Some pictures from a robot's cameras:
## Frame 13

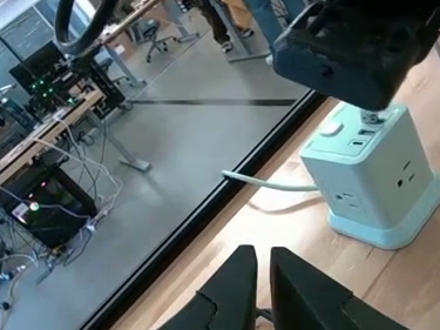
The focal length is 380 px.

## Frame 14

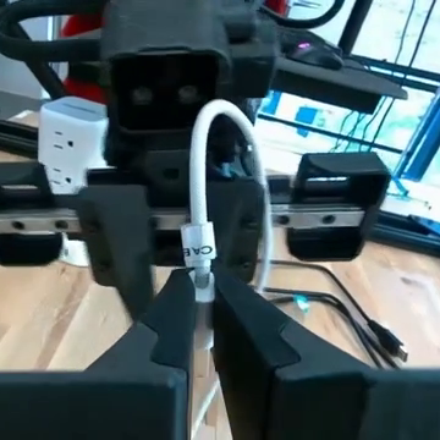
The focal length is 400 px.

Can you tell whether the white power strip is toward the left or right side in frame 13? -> right
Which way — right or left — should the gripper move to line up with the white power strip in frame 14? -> left
